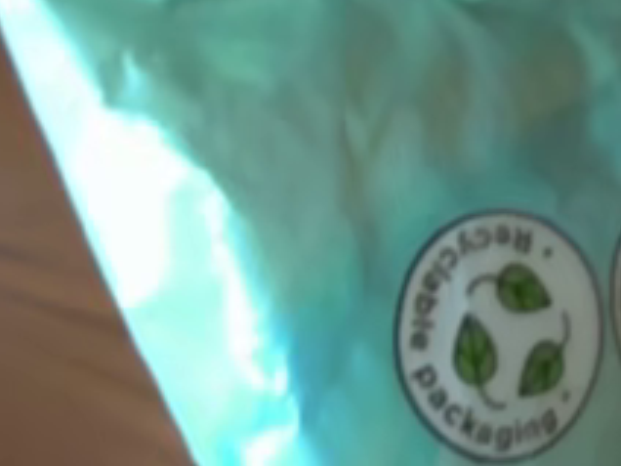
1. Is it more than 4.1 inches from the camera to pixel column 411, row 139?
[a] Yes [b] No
[b]
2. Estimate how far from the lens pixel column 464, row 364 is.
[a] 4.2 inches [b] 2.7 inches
[b]
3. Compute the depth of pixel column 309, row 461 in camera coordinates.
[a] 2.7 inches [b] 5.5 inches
[a]
